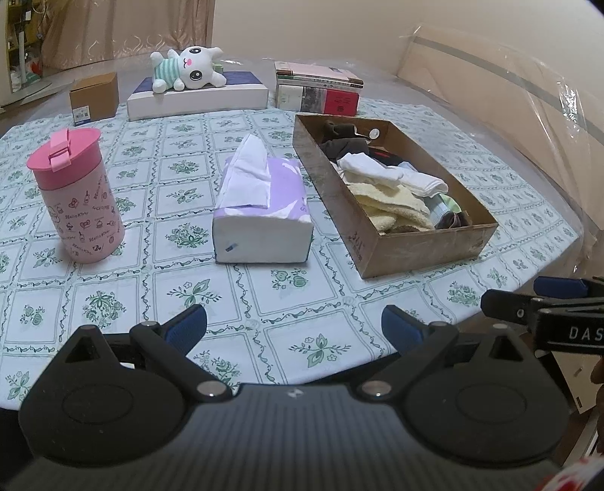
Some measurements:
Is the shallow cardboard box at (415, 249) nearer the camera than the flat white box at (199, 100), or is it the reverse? The shallow cardboard box.
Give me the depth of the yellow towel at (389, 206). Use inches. Approx. 13.6 inches.
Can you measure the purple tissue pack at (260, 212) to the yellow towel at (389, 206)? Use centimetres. Approx. 17.5 centimetres.
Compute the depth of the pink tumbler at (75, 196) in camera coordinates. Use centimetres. Approx. 21.8 centimetres.
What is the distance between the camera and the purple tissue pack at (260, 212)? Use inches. Approx. 10.3 inches.
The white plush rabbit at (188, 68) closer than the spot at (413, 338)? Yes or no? No.
